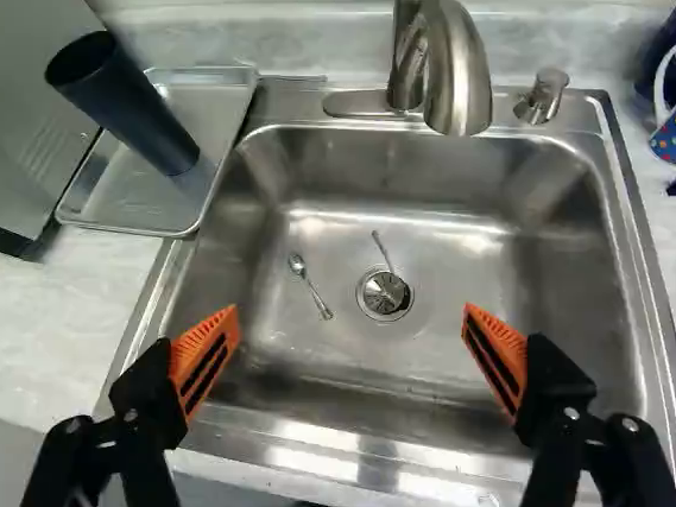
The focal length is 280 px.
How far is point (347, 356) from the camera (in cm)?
52.2
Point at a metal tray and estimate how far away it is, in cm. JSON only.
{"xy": [203, 103], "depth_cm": 49.4}
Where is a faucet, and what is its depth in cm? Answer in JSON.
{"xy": [456, 68], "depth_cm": 20.1}
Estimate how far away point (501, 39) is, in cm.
41.1
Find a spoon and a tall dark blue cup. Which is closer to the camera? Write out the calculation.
Spoon: at (310, 286), depth ≈ 57.3 cm
Tall dark blue cup: at (136, 111), depth ≈ 33.7 cm
Depths: 33.7 < 57.3
Closer: tall dark blue cup
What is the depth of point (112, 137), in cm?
45.8
